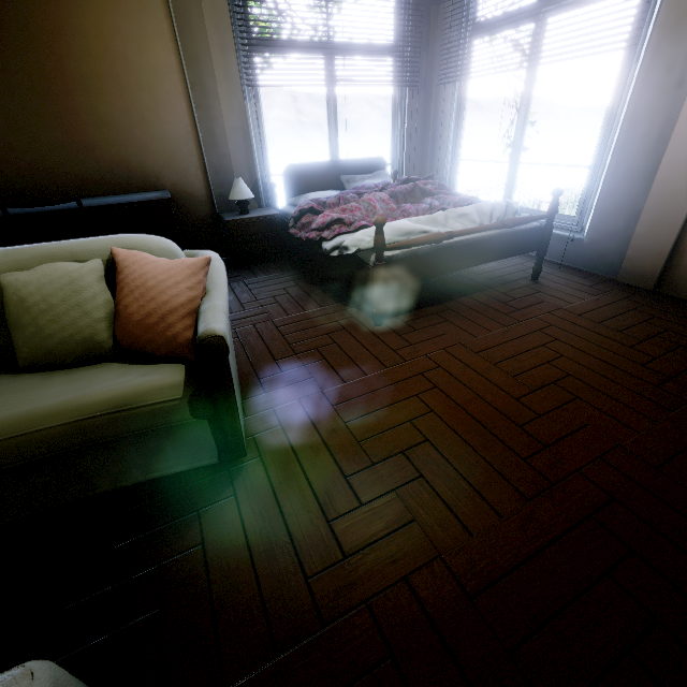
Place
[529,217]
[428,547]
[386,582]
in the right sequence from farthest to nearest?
1. [529,217]
2. [428,547]
3. [386,582]

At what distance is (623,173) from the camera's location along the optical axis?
2.82 meters

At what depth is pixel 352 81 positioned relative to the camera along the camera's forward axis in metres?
3.66

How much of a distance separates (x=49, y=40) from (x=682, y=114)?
483cm

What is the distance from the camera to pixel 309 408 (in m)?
1.81

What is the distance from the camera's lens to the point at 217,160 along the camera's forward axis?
12.0ft

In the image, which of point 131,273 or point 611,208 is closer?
point 131,273

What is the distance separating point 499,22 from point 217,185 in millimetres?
3294

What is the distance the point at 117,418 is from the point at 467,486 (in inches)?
52.1

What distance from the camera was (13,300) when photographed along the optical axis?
130cm

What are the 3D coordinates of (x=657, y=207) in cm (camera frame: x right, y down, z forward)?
(243, -105, 266)

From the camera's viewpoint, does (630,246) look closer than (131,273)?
No

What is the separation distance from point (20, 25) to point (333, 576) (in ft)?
14.3

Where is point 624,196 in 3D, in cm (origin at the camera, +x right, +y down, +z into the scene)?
(233, -122, 285)

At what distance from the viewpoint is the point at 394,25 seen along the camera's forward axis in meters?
3.59

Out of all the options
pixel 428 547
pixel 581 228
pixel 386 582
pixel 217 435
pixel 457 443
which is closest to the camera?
pixel 386 582

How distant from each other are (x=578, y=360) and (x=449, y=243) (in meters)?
1.15

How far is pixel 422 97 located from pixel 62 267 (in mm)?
4606

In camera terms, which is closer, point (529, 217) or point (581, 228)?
point (529, 217)

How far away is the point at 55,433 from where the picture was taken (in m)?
1.13

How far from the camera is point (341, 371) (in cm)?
207

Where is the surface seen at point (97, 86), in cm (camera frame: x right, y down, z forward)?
(-216, -225, 301)

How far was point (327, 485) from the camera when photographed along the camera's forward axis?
1.41m
